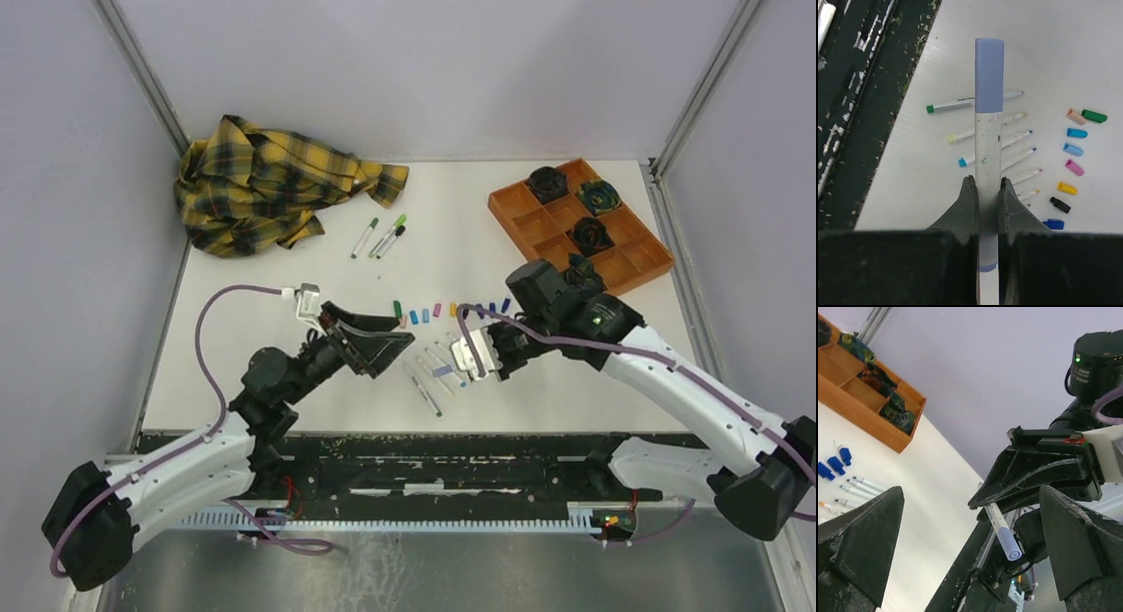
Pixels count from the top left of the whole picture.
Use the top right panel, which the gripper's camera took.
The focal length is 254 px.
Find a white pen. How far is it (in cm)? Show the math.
Position in the image: (987, 142)
Opposite edges: (974, 152), (1001, 153)
Apparent span = sqrt((1001 - 974)**2 + (153 - 152)**2) = 27 px
Real span ~ 1.2 cm
Depth = focal length * real span / apparent span = 254 * 1.2 / 27 = 11.3 cm
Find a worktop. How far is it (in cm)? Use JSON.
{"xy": [1110, 56], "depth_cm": 39.2}
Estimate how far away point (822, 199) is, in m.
0.286
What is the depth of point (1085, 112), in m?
0.377
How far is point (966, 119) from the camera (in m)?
0.325
